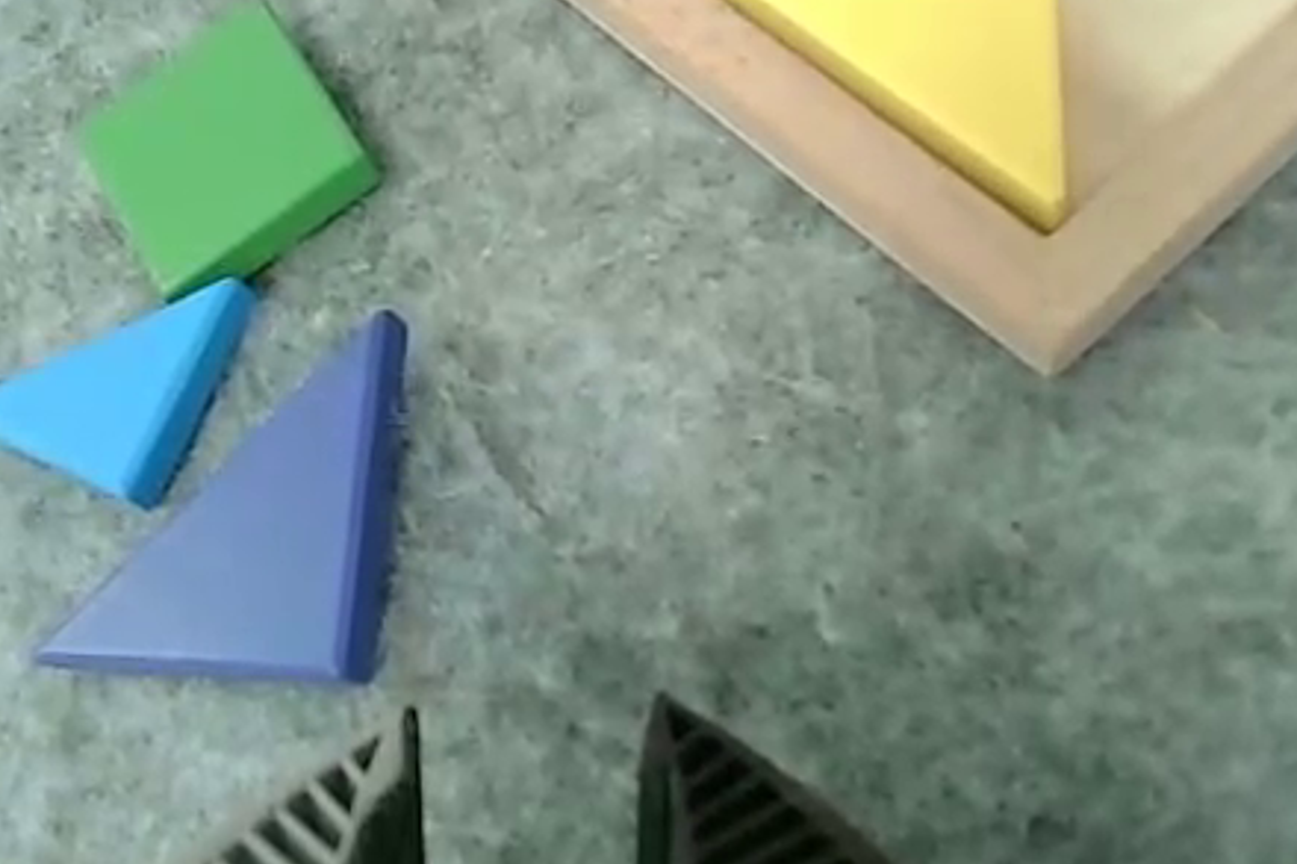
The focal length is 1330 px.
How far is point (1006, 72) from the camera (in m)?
0.149
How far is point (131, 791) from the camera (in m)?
0.165
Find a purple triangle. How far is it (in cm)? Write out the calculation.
Pixel: (272, 555)
Opposite edges: (207, 478), (379, 644)
Span in the image = √((379 − 207)² + (644 − 478)²) = 239 px
Physical span ≈ 3.1 cm
Depth = focal length × physical span ÷ span in the image = 1330 × 3.1 ÷ 239 = 17.3 cm
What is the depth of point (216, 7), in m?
0.199
